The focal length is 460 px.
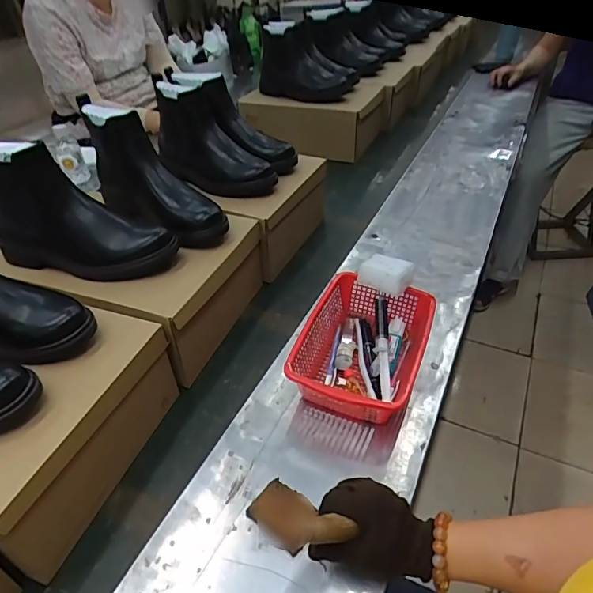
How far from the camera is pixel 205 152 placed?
2.642ft

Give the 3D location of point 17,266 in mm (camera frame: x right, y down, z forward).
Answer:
(-394, -43, 650)

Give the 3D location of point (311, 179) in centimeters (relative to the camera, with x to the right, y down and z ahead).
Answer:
(2.8, -22.7, 88.8)

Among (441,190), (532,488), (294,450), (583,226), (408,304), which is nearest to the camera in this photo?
(294,450)

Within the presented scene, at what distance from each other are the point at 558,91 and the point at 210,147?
5.515 feet

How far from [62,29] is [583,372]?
1925mm

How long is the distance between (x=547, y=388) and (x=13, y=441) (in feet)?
5.248

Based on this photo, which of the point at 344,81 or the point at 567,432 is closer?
the point at 344,81

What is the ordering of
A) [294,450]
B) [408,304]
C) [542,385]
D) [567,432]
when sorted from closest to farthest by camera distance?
[294,450]
[408,304]
[567,432]
[542,385]

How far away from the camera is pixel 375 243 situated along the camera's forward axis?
0.873 m

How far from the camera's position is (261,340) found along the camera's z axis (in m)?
0.706

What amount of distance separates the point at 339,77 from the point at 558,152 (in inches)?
41.00

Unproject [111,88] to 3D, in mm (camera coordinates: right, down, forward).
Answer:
(-539, -604, 1338)

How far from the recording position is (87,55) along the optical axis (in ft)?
4.178

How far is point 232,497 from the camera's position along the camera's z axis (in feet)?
1.637

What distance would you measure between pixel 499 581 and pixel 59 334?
49.4cm

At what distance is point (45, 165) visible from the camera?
1.897 ft

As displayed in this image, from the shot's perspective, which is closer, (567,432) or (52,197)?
(52,197)

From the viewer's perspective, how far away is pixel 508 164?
1.102 metres

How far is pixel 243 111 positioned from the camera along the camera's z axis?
1263mm

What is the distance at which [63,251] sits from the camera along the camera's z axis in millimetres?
621

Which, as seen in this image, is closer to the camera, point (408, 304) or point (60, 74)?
point (408, 304)

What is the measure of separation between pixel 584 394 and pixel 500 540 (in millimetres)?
1389
